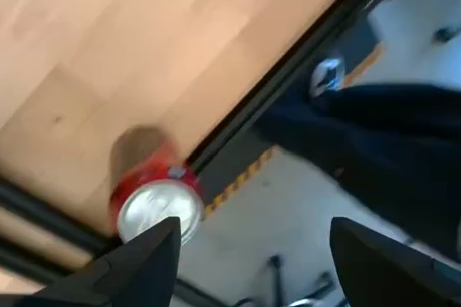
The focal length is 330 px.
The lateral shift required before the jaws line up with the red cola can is 0.06 m left.
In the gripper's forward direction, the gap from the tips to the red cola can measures 0.10 m.
